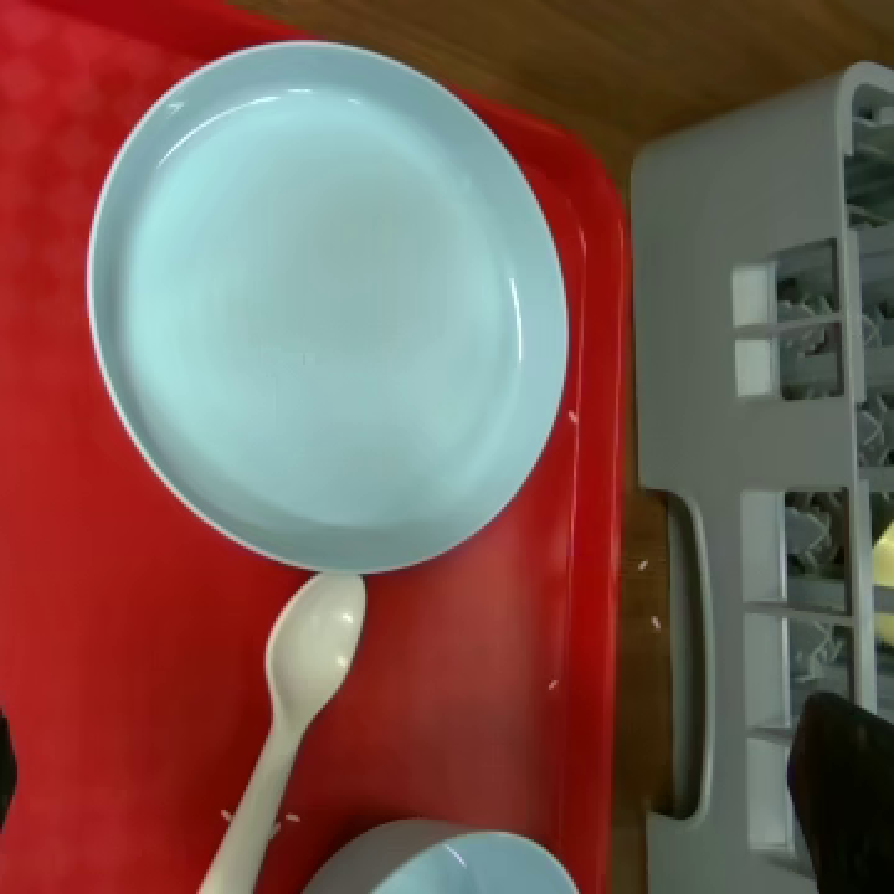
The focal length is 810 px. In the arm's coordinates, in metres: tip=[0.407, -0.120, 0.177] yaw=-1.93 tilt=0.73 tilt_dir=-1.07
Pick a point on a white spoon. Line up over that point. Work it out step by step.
White spoon: pixel (316, 632)
Where the gripper would land: (109, 589)
Gap right in the picture ≈ 0.067 m
Gap up in the picture ≈ -0.016 m
Picture right, in the arm's axes = (cos(yaw), sin(yaw)) = (cos(-1.93), sin(-1.93)) = (-0.352, -0.936)
Picture up, in the arm's axes = (-sin(yaw), cos(yaw)) = (0.936, -0.352)
Move = gap right × picture right + gap up × picture up = 0.067 × (-0.352, -0.936) + (-0.016) × (0.936, -0.352) = (-0.039, -0.057) m
Goal = tip + move = (0.407, -0.120) + (-0.039, -0.057) = (0.368, -0.177) m
Length of the move = √((-0.039)² + (-0.057)²) = 0.069 m
Already lined up (within 0.02 m)? 0.069 ≥ 0.02, so no
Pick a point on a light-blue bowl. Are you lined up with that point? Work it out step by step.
Light-blue bowl: pixel (326, 301)
Where the gripper would land: (109, 589)
Gap right in the picture ≈ 0.072 m
Gap up in the picture ≈ 0.102 m
Picture right, in the arm's axes = (cos(yaw), sin(yaw)) = (cos(-1.93), sin(-1.93)) = (-0.352, -0.936)
Picture up, in the arm's axes = (-sin(yaw), cos(yaw)) = (0.936, -0.352)
Move = gap right × picture right + gap up × picture up = 0.072 × (-0.352, -0.936) + 0.102 × (0.936, -0.352) = (0.070, -0.103) m
Goal = tip + move = (0.407, -0.120) + (0.070, -0.103) = (0.477, -0.223) m
Length of the move = √(0.070² + (-0.103)²) = 0.125 m
Lined up (within 0.02 m)? 0.125 ≥ 0.02, so no
